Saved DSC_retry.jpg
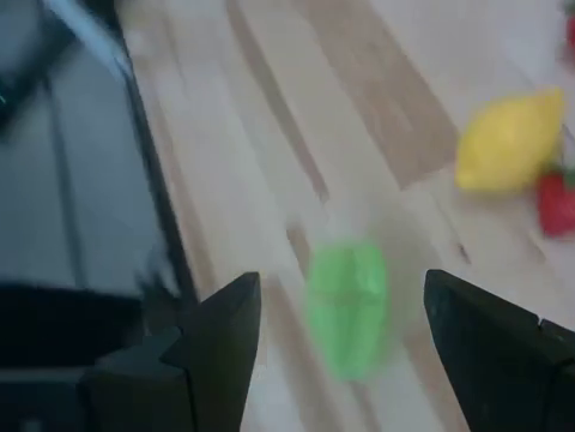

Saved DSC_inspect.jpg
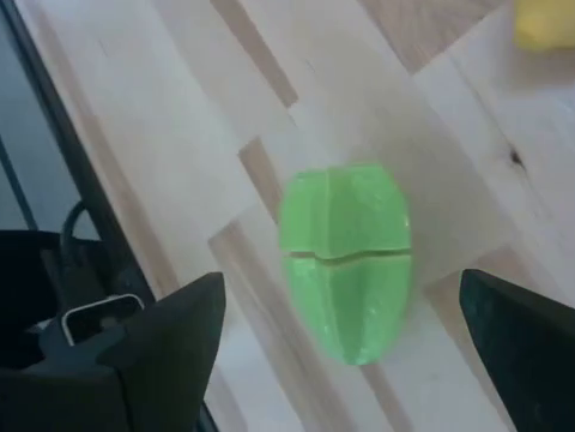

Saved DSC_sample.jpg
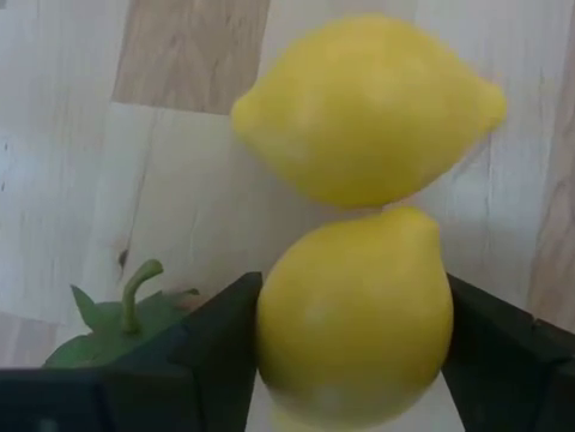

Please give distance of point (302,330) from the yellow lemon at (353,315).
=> 0.010 m
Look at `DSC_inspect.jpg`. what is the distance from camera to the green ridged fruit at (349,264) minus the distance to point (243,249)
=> -0.069 m
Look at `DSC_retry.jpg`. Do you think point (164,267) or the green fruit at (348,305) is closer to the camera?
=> the green fruit at (348,305)
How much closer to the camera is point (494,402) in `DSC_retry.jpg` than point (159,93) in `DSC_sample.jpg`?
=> 0.054 m
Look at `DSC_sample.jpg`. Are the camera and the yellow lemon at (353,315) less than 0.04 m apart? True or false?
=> false
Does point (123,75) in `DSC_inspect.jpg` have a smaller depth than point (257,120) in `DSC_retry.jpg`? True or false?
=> true
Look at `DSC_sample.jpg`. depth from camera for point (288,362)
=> 0.077 m
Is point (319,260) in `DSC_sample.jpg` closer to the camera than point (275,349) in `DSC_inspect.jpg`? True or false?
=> true
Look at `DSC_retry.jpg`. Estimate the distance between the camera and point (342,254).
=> 0.212 m
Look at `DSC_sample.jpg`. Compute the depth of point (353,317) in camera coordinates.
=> 0.073 m
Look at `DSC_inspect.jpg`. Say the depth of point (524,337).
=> 0.077 m
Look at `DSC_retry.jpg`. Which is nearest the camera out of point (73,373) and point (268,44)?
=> point (73,373)
